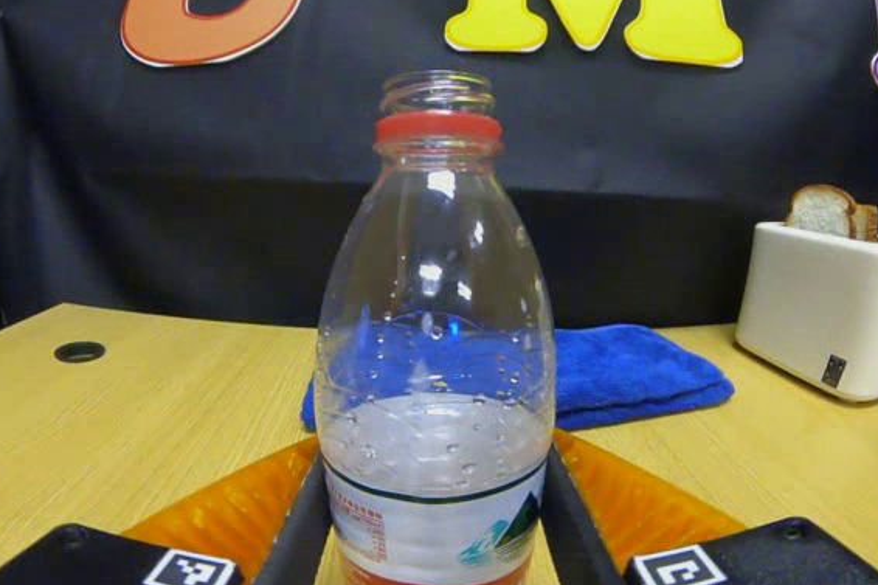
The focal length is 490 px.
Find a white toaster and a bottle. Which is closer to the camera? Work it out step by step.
White toaster: pixel (843, 294), depth ≈ 30.9 cm
Bottle: pixel (436, 356), depth ≈ 9.5 cm
Compare the depths: 9.5 < 30.9
Closer: bottle
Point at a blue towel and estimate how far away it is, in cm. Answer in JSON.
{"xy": [629, 374], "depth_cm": 34.1}
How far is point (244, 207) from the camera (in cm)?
47.3
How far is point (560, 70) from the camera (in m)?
0.447
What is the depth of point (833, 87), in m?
0.419
